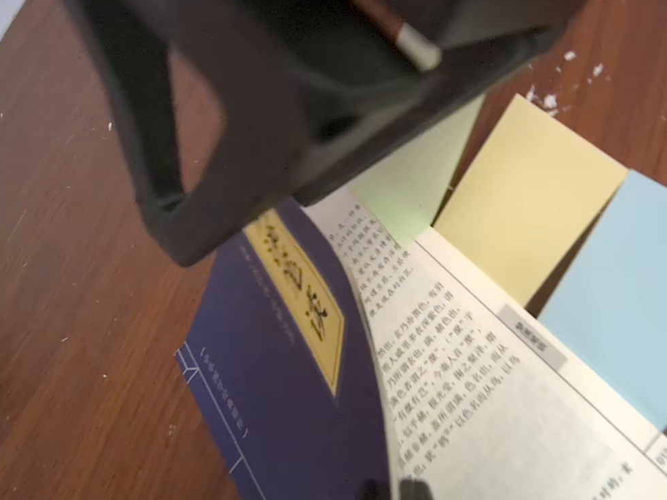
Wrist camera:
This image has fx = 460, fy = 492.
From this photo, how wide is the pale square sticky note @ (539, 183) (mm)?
55

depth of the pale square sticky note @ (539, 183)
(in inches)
7.9

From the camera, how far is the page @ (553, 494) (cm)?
16.5

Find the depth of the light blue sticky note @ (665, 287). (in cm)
17.3

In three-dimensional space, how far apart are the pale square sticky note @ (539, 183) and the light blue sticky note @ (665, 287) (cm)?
6.2

